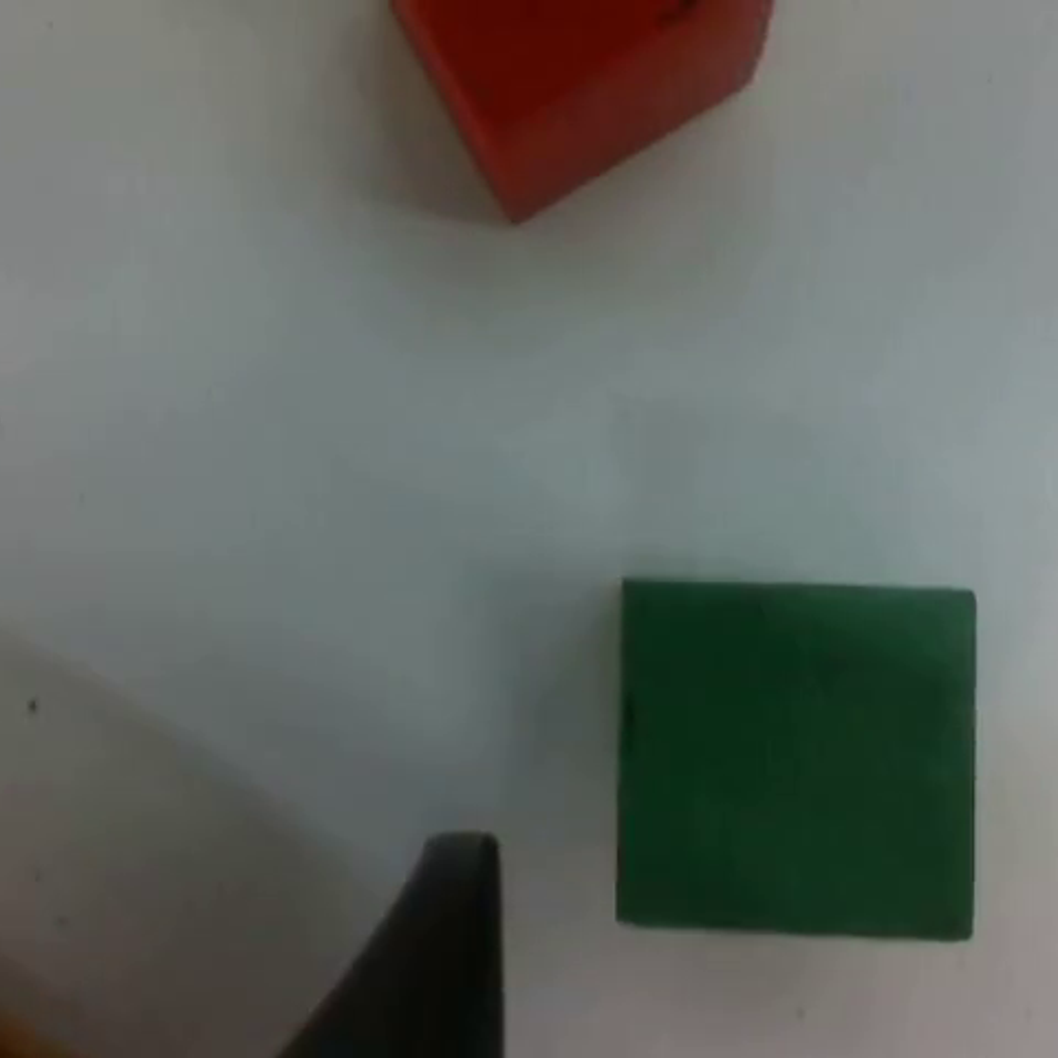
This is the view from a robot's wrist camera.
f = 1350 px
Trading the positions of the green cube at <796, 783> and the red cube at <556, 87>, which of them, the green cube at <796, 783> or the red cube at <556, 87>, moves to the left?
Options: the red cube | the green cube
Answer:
the green cube
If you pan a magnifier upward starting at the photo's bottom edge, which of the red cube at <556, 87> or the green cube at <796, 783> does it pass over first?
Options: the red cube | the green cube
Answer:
the green cube
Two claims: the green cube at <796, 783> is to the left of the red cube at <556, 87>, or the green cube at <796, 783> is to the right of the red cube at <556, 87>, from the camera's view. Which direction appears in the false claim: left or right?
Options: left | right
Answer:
left
